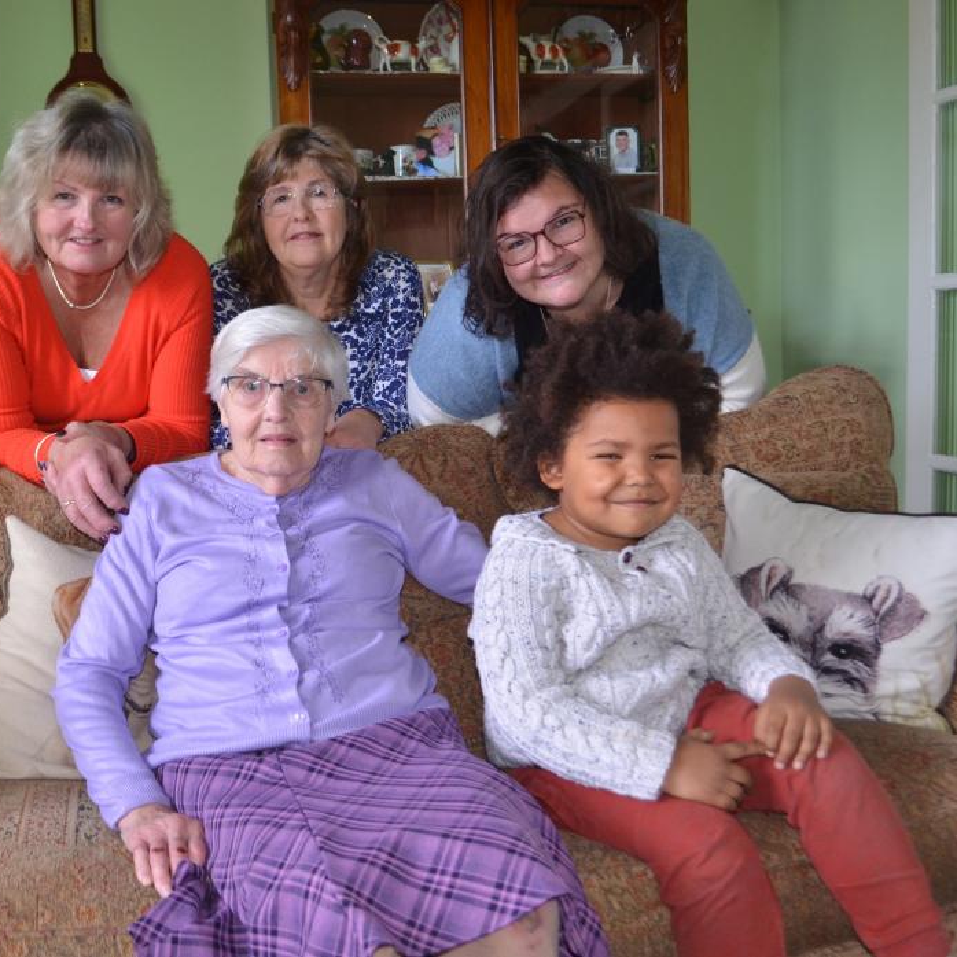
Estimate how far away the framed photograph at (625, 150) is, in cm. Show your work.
Opposite edges: (623, 126), (623, 174)
Real size: about 16.0 cm
Apparent size = 174 - 126 = 48 px
Focal length: about 1170 px
Distance = focal length * real size / apparent size = 1170 * 16.0 / 48 = 390.0 cm
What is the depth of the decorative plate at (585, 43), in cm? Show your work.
Opposite edges: (557, 42), (622, 42)
Real size: about 21.3 cm
Apparent size = 622 - 557 = 65 px
Distance = focal length * real size / apparent size = 1170 * 21.3 / 65 = 383.4 cm
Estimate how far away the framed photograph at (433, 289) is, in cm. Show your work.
Opposite edges: (429, 263), (429, 311)
Real size: about 15.8 cm
Apparent size = 311 - 263 = 48 px
Distance = focal length * real size / apparent size = 1170 * 15.8 / 48 = 385.1 cm
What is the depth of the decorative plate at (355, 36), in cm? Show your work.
Opposite edges: (320, 39), (385, 39)
Real size: about 20.6 cm
Apparent size = 385 - 320 = 65 px
Distance = focal length * real size / apparent size = 1170 * 20.6 / 65 = 370.8 cm
